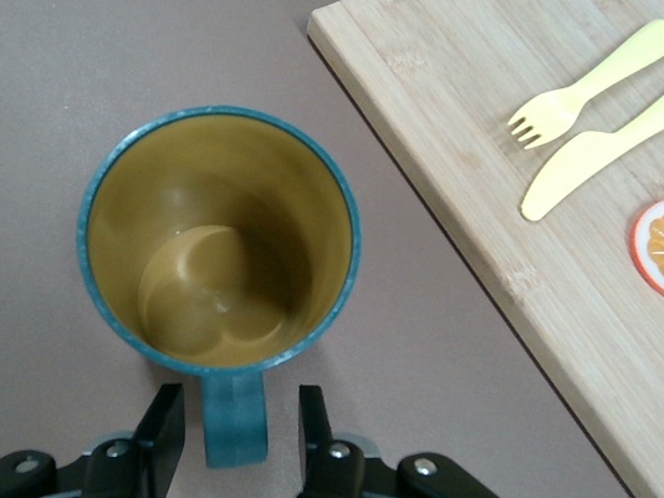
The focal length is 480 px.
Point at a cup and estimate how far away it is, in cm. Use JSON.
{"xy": [220, 223], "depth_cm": 23.4}
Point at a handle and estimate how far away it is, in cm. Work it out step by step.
Pixel: (234, 401)
Endpoints: (204, 422), (265, 418)
Apparent span = sqrt((265 - 204)**2 + (422 - 418)**2) = 61 px
True span ~ 1.8 cm
Distance = focal length * true span / apparent span = 480 * 1.8 / 61 = 14.2 cm
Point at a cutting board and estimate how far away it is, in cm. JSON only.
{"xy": [438, 52], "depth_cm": 27.7}
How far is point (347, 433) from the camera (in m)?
0.218
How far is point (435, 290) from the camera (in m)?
0.246
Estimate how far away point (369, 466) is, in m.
0.119
